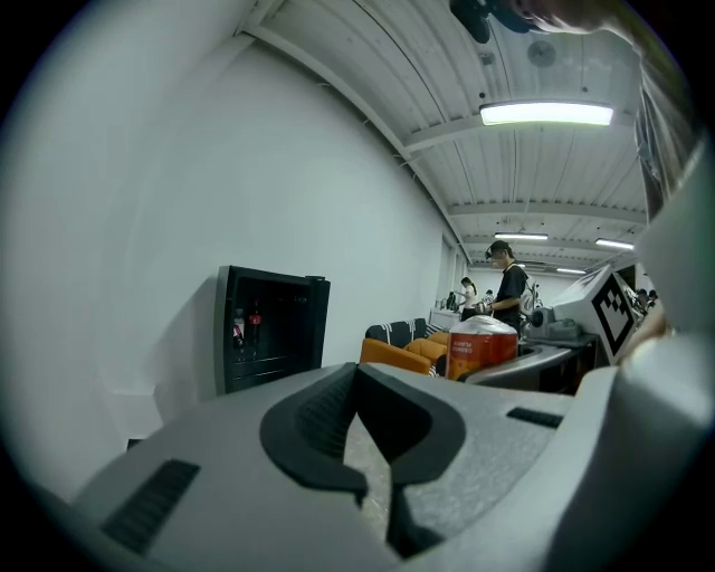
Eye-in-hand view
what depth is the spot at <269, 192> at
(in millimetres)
901mm

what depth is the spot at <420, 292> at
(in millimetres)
2663mm

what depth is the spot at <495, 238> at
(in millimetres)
3630mm

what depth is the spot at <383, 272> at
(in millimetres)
1860mm

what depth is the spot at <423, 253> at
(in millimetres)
2652mm

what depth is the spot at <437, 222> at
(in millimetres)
3037mm

